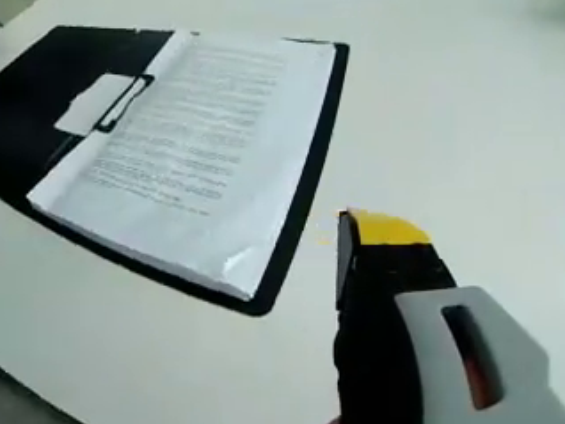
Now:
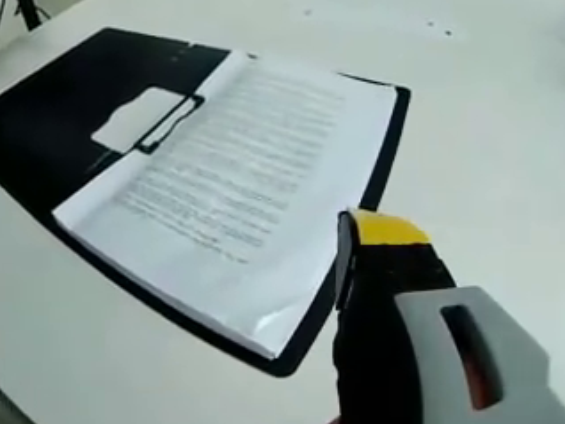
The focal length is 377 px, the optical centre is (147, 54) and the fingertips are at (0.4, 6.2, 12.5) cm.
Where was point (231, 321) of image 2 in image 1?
[200, 267]
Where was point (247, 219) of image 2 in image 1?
[204, 175]
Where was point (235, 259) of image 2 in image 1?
[197, 213]
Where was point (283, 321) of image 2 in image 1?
[249, 262]
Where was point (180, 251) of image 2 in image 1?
[146, 212]
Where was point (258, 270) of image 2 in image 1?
[220, 220]
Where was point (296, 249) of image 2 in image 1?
[253, 197]
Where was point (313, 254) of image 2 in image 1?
[269, 200]
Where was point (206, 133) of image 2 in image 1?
[158, 107]
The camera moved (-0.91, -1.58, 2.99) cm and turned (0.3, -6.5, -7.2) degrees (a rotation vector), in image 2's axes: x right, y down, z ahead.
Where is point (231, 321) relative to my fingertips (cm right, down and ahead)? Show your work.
In image 1: (200, 267)
Lens distortion: too large to triangulate
Depth by eye ~ 18.7 cm
Right of the camera ~ 5.3 cm
Down from the camera ~ 16.7 cm
From the fingertips = (right, down, depth) - fingertips = (5.3, 16.7, 18.7) - (0.4, 6.2, 12.5) = (4.9, 10.5, 6.2) cm
Between the fingers? no
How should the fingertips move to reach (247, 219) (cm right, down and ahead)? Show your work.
In image 1: (204, 175)
Lens distortion: too large to triangulate
Depth by eye ~ 25.9 cm
Right of the camera ~ 7.6 cm
Down from the camera ~ 12.5 cm
From the fingertips = (right, down, depth) - fingertips = (7.6, 12.5, 25.9) - (0.4, 6.2, 12.5) = (7.2, 6.3, 13.4) cm
Between the fingers? no
